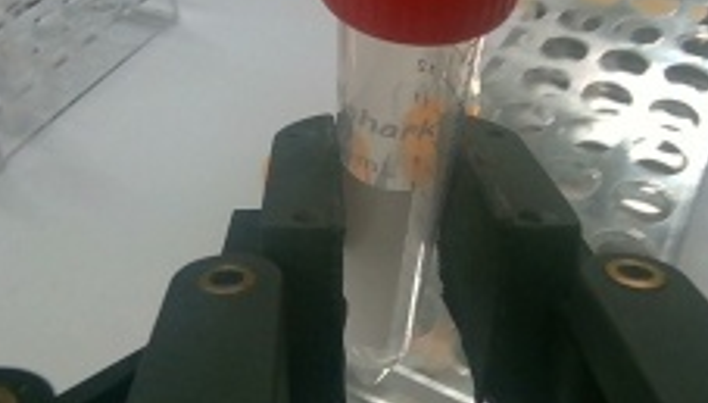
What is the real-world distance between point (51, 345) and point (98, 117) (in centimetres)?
14.7

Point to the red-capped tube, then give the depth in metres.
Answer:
[403,104], 0.072 metres

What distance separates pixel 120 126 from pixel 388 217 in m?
0.316

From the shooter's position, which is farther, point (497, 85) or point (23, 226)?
point (23, 226)

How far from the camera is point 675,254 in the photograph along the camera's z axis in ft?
0.660

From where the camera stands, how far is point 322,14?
43.8cm

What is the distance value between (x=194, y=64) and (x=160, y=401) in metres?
0.376

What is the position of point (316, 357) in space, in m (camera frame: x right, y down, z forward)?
(-0.004, 0.018, 0.080)

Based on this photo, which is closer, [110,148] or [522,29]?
[522,29]

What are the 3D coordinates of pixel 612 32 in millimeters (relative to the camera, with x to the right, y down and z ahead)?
(106, -69, 277)

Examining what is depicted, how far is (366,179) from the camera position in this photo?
3.28 inches

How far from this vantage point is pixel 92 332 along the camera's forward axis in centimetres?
28.1

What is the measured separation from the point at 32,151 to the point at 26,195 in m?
0.034

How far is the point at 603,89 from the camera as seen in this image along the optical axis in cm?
25.6

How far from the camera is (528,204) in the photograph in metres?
0.079

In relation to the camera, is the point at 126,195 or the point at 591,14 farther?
the point at 126,195

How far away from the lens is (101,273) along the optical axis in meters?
0.302

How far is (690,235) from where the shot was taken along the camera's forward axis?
30.0 cm
